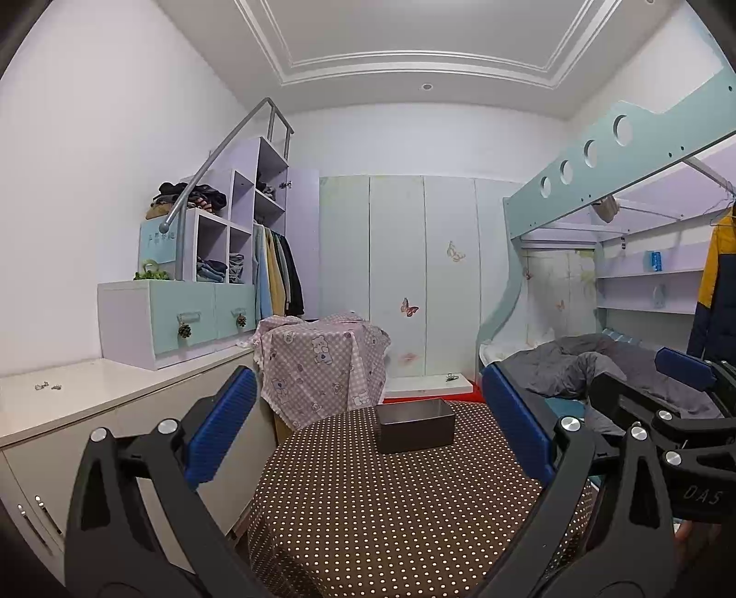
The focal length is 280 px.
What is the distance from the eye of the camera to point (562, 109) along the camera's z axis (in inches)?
67.80

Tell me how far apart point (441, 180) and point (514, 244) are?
2.261ft

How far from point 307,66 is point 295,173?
0.84 m

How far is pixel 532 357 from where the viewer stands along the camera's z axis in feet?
4.88

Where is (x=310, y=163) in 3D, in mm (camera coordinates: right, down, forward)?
(-450, -918, 2004)

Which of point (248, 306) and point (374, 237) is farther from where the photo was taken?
point (374, 237)

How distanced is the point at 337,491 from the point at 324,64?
227.1 cm

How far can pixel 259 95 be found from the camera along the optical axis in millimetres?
1730

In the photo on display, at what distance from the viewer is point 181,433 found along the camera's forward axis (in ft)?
0.22

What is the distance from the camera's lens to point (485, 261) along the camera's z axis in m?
1.87

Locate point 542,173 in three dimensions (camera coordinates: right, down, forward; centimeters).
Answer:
(93.4, -60.1, 125.4)

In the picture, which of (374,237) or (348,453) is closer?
(348,453)

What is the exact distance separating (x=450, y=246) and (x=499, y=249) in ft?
1.20

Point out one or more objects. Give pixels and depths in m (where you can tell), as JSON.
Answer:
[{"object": "stand", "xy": [322, 359], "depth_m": 1.209}, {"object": "cream counter", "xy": [92, 400]}, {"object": "round table", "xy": [391, 515], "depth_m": 0.280}, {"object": "dark rectangular open box", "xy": [416, 426], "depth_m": 0.451}]

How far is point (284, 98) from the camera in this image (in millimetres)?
1820

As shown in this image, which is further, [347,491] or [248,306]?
[248,306]

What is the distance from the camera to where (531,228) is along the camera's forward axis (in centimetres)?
148.4

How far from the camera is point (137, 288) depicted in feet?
2.27
